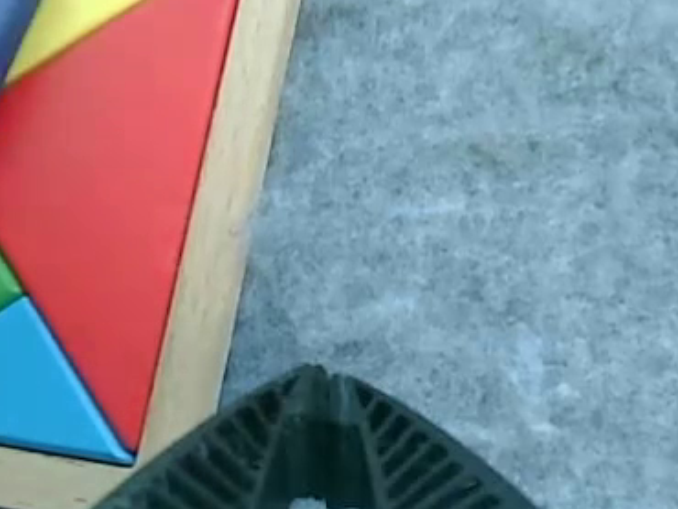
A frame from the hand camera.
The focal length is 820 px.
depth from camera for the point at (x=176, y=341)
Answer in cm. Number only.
14.0
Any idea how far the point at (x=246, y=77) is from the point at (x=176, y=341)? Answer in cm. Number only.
4.8
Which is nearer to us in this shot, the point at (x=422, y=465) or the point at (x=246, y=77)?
point at (x=422, y=465)
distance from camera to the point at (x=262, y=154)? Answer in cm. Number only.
14.8
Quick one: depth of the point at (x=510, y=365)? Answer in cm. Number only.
14.2
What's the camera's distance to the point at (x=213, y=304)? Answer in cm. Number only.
14.1
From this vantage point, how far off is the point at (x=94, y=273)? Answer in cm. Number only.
14.2
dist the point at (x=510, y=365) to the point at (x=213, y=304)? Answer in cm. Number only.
5.2
